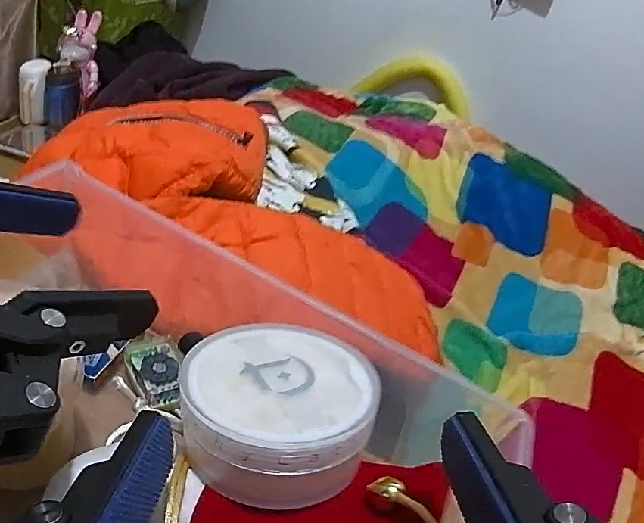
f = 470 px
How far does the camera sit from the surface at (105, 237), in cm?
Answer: It's roughly 21.9 cm from the lens.
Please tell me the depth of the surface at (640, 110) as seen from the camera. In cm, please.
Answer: Approximately 120.2 cm.
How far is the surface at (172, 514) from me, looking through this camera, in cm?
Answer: 11.3 cm from the camera.
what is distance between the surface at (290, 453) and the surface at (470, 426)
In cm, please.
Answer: Looks like 5.0 cm.
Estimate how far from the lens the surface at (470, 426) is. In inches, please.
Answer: I'd estimate 4.0 in.
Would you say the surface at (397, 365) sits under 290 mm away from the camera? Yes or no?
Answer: Yes
